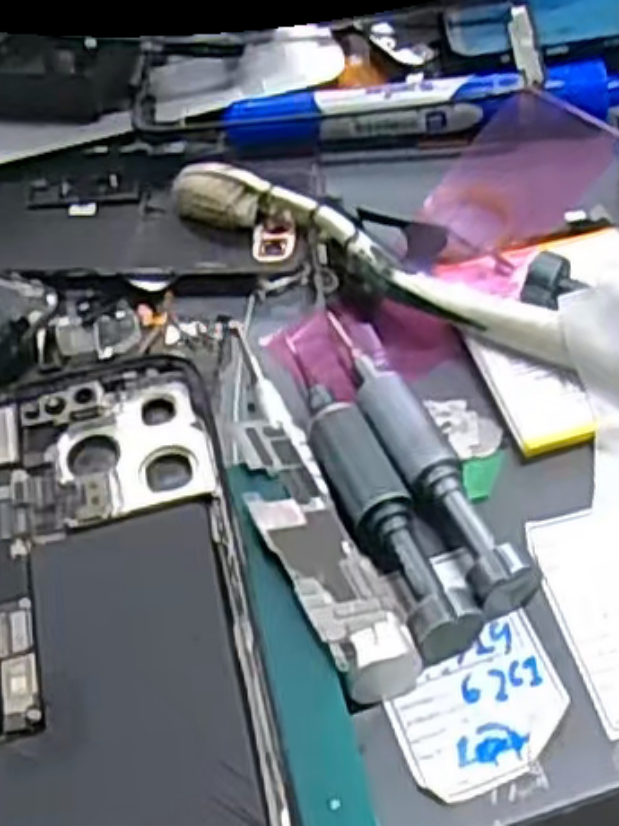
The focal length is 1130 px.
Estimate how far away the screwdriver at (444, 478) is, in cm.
29.4
